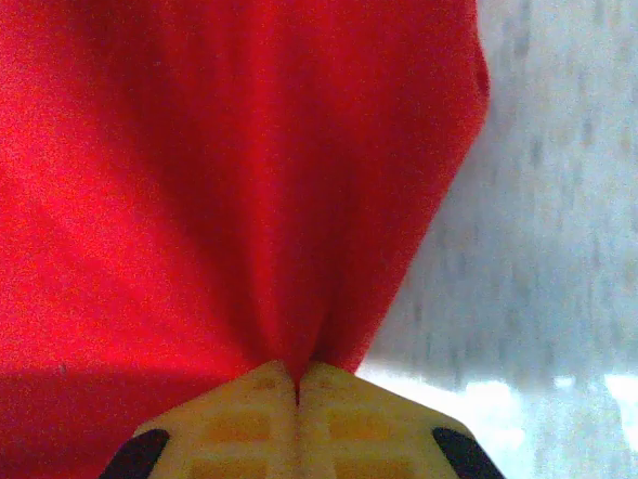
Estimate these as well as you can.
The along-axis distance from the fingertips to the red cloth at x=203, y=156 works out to 2.9 centimetres.
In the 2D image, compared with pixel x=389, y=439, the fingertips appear higher.
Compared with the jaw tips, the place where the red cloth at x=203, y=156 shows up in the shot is higher.
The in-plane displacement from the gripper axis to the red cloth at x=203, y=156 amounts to 2.3 centimetres left and 4.3 centimetres up.
